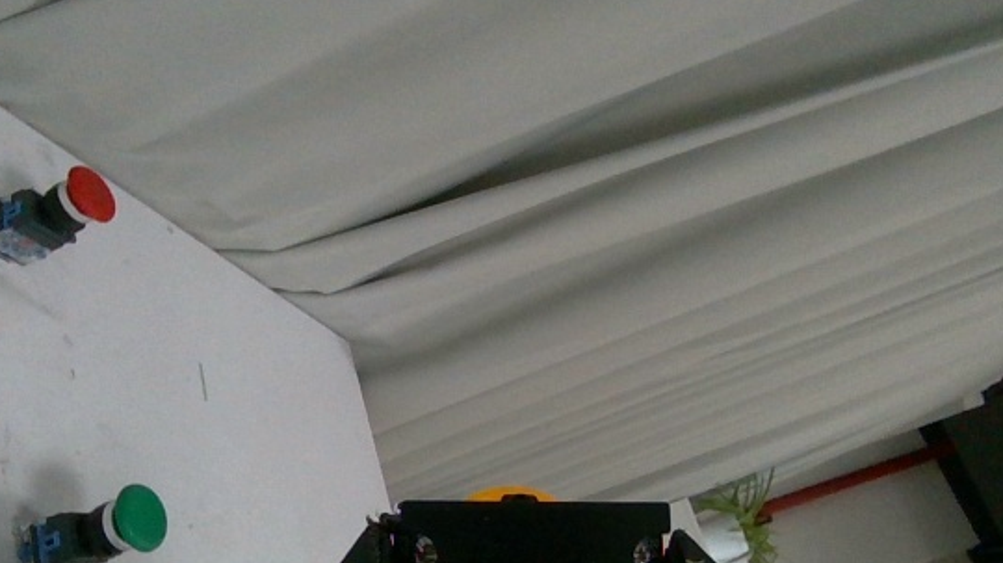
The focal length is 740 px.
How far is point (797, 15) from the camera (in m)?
0.601
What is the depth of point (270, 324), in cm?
83.7
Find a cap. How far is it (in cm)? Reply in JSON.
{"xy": [142, 523], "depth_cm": 40.0}
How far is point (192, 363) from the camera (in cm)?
64.5
